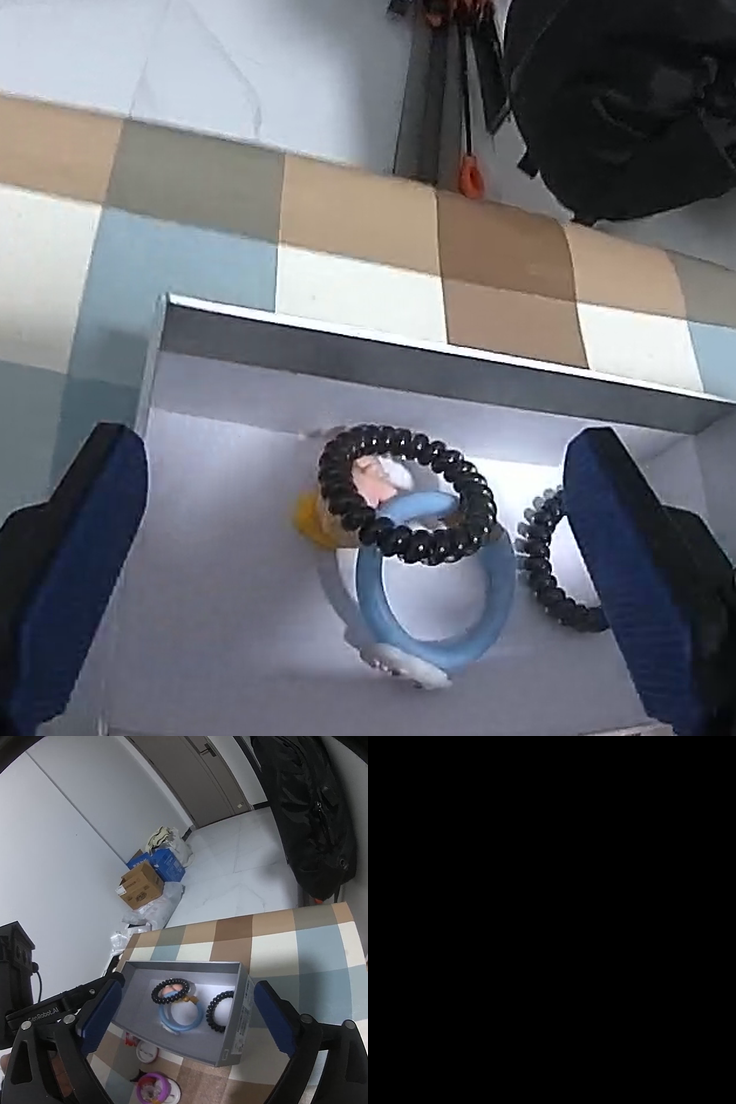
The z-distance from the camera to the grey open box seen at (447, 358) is 0.18 m.
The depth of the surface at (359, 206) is 0.27 m.
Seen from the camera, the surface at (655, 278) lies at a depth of 0.32 m.
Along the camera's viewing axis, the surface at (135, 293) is 0.22 m out.
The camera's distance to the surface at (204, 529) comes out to 0.20 m.
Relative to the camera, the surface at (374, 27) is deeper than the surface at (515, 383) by 0.81 m.
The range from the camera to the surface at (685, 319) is 0.31 m.
